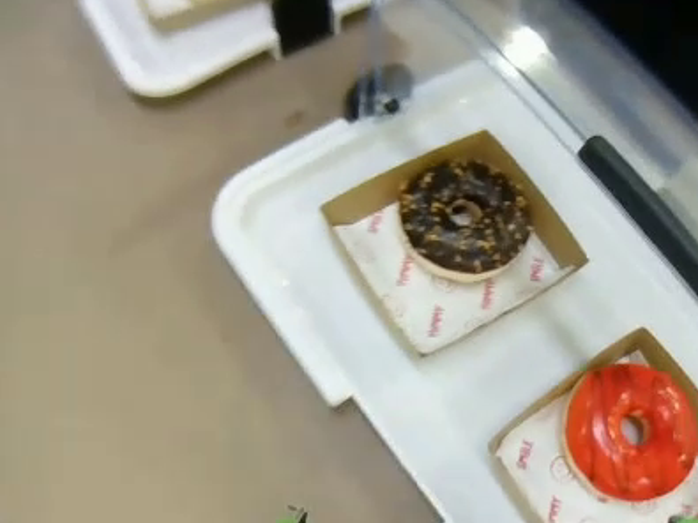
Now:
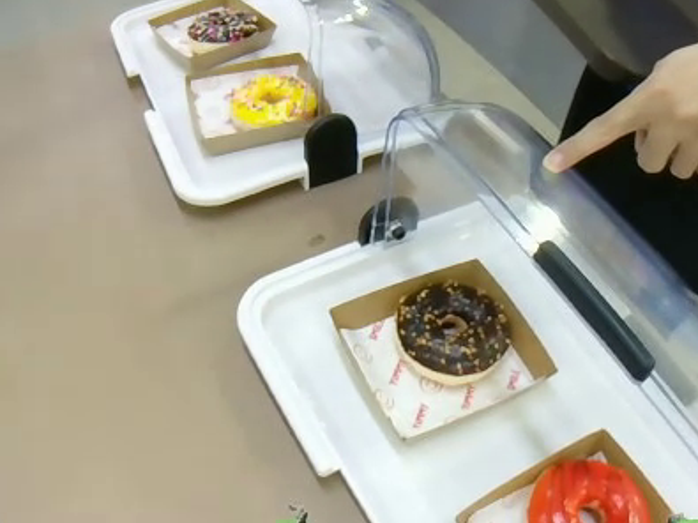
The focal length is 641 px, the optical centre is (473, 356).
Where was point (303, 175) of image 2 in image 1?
[272, 46]
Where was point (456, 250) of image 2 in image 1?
[460, 119]
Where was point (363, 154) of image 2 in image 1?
[340, 14]
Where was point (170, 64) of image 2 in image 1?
out of view
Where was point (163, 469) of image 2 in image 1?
[153, 415]
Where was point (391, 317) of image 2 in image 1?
[392, 205]
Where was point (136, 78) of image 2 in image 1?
out of view
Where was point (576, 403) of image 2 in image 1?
[611, 296]
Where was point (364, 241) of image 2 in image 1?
[352, 117]
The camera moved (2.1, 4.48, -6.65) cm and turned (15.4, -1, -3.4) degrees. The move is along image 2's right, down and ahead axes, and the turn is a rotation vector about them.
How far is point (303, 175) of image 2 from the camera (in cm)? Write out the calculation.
Same point in image 1: (272, 46)
Lens distortion: too large to triangulate
Depth ≈ 59.5 cm
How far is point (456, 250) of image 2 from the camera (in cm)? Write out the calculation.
Same point in image 1: (460, 119)
Lens distortion: too large to triangulate
Depth ≈ 59.1 cm
